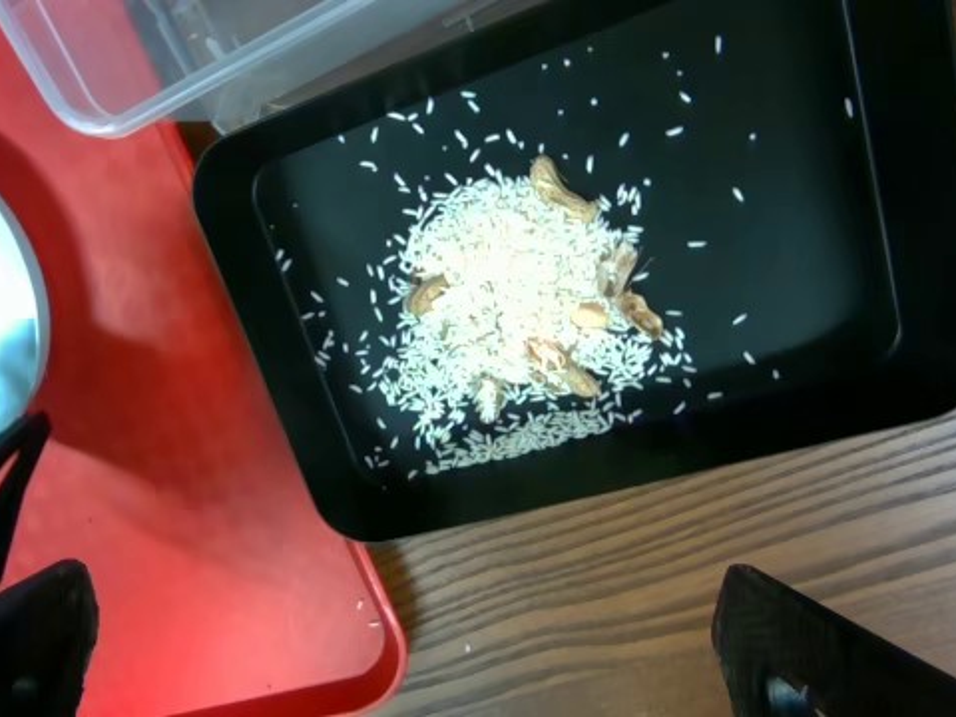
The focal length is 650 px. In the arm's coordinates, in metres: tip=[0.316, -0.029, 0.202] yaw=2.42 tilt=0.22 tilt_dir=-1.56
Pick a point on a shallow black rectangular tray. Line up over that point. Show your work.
Shallow black rectangular tray: at (841, 257)
Spot straight below the gripper: (474, 318)
Offset right in the image ~ 0.146 m
Offset up in the image ~ 0.030 m
Image right, in the arm's axes = (cos(yaw), sin(yaw)) = (cos(2.42), sin(2.42)) = (-0.751, 0.661)
Image up, in the arm's axes = (-sin(yaw), cos(yaw)) = (-0.661, -0.751)
Move = offset right * image right + offset up * image up = 0.146 * (-0.751, 0.661) + 0.030 * (-0.661, -0.751) = (-0.129, 0.074) m
Goal = tip + move = (0.316, -0.029) + (-0.129, 0.074) = (0.187, 0.045) m
Distance to move = sqrt((-0.129)**2 + 0.074**2) = 0.149 m
Lined up already (within 0.02 m)? 0.149 >= 0.02, so no
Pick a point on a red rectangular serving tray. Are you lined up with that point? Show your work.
Red rectangular serving tray: at (247, 620)
Spot straight below the gripper: (474, 318)
Offset right in the image ~ -0.122 m
Offset up in the image ~ -0.182 m
Image right, in the arm's axes = (cos(yaw), sin(yaw)) = (cos(2.42), sin(2.42)) = (-0.751, 0.661)
Image up, in the arm's axes = (-sin(yaw), cos(yaw)) = (-0.661, -0.751)
Move = offset right * image right + offset up * image up = -0.122 * (-0.751, 0.661) + (-0.182) * (-0.661, -0.751) = (0.212, 0.056) m
Goal = tip + move = (0.316, -0.029) + (0.212, 0.056) = (0.528, 0.027) m
Distance to move = sqrt(0.212**2 + 0.056**2) = 0.219 m
Lined up (within 0.02 m)? 0.219 >= 0.02, so no
